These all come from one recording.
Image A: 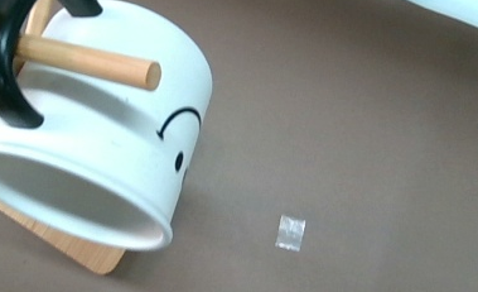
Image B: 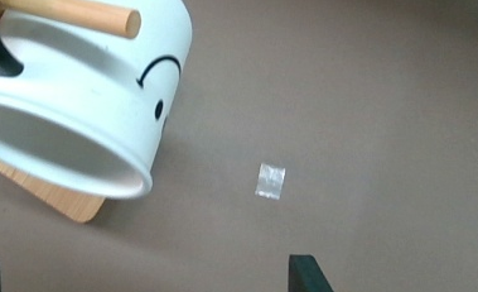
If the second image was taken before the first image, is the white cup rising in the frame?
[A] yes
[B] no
[B] no
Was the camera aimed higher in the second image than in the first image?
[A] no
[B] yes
[A] no
